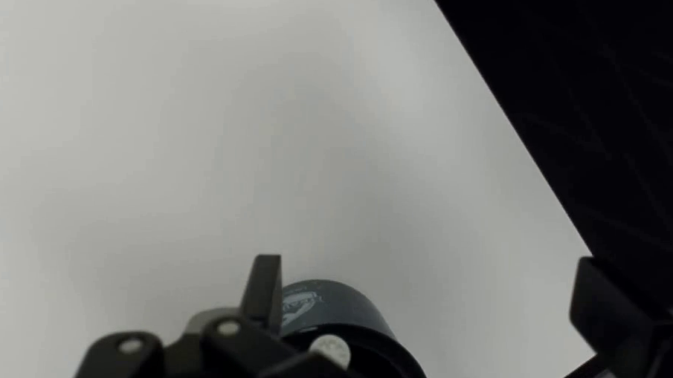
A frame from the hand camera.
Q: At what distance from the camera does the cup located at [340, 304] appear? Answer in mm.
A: ~287 millimeters.
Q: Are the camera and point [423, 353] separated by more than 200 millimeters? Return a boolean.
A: True
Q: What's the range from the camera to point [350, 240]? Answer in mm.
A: ~337 millimeters.
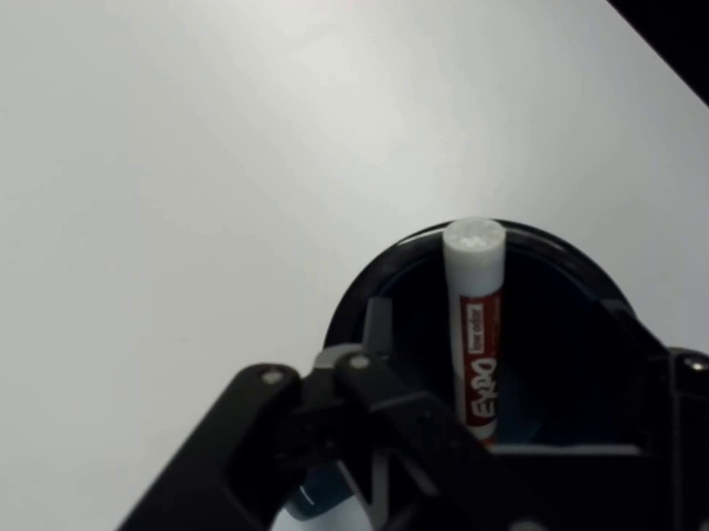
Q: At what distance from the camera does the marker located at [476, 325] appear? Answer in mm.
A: ~170 millimeters.
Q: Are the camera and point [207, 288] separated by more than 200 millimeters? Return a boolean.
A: True
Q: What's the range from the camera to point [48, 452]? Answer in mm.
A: ~259 millimeters.
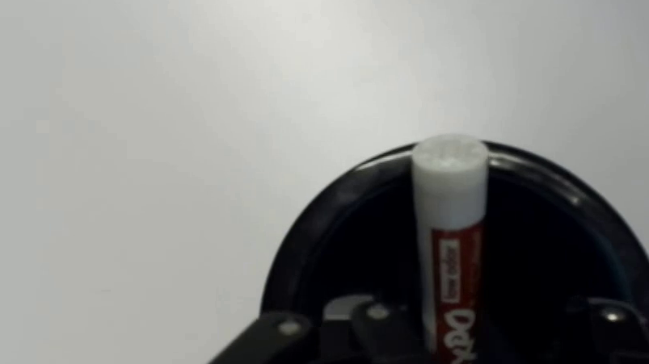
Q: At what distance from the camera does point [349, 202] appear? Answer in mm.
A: ~157 millimeters.
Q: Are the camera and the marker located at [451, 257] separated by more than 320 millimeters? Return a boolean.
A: False
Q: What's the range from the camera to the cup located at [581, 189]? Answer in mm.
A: ~152 millimeters.
